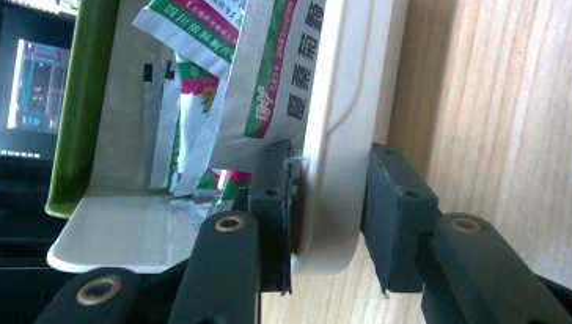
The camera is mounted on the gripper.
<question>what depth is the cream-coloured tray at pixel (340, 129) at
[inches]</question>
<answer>3.8 inches</answer>
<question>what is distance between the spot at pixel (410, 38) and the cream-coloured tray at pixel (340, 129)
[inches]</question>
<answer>3.2 inches</answer>
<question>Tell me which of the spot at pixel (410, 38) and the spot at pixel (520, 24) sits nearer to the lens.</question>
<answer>the spot at pixel (520, 24)</answer>
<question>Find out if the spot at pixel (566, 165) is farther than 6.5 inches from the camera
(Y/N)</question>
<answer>N</answer>
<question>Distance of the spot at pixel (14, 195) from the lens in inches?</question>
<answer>66.7 inches</answer>
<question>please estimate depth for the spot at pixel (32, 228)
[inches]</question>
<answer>56.4 inches</answer>
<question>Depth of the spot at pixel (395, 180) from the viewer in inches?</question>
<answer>3.2 inches</answer>
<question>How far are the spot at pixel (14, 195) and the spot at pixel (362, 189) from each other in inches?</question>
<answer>82.5 inches</answer>
